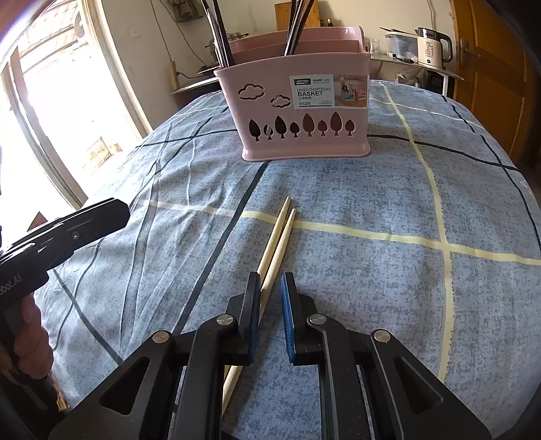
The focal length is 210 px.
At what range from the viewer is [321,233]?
14.3 cm

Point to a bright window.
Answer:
(51,118)

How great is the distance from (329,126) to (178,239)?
0.176 m

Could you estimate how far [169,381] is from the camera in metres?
0.050

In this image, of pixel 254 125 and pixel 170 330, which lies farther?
pixel 254 125

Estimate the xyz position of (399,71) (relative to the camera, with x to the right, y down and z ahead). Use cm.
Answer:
(83.6, -99.8, 84.4)

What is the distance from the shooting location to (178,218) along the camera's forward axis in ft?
0.606

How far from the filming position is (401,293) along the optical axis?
102 millimetres

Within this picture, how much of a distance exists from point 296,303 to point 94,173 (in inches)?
161.29

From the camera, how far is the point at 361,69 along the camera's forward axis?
0.126 m

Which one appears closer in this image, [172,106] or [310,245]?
[310,245]

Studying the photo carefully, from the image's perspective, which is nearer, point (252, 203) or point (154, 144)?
point (252, 203)

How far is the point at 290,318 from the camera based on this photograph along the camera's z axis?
81 mm

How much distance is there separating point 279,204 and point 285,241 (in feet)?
0.123

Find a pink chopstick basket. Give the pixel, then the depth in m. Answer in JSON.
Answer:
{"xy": [304, 112], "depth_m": 0.172}

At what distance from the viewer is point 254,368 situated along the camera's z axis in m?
0.097

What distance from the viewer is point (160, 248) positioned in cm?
16.7

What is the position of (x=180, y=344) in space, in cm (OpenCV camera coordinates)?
(-3.5, 4.6, 6.7)

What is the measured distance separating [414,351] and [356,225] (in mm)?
95
